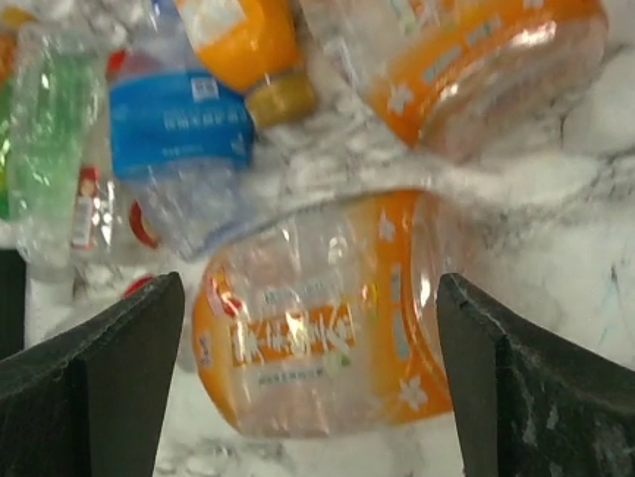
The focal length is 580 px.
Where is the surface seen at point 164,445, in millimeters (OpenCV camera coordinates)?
(-107, 145, 410)

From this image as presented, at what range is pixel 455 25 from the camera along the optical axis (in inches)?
9.24

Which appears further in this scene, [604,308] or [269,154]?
[269,154]

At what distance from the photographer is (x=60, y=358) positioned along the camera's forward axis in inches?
3.68

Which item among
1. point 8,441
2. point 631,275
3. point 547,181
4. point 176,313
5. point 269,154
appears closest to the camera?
point 8,441

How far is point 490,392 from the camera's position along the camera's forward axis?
0.330 ft

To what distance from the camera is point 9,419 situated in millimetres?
71

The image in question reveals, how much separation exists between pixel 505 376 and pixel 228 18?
0.273 meters

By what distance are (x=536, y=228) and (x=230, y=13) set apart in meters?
0.196

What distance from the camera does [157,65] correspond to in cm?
35.7

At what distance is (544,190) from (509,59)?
7.9 centimetres

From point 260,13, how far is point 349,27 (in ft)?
0.178

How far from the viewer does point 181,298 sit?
15.4 centimetres

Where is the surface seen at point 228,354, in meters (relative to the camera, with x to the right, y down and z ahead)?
(-0.045, 0.058, 0.291)

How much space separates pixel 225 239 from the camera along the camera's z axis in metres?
0.339

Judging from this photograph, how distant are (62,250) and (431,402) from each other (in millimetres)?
322

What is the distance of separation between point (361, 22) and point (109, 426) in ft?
0.766

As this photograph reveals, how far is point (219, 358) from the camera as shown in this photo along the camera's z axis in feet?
0.963

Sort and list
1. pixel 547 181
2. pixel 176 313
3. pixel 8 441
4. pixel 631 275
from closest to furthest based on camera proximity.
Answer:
1. pixel 8 441
2. pixel 176 313
3. pixel 631 275
4. pixel 547 181

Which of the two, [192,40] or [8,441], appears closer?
[8,441]

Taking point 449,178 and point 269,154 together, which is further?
point 269,154

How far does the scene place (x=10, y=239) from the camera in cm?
52.8

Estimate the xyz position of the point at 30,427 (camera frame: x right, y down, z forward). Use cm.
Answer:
(-3.8, 2.5, 7.7)
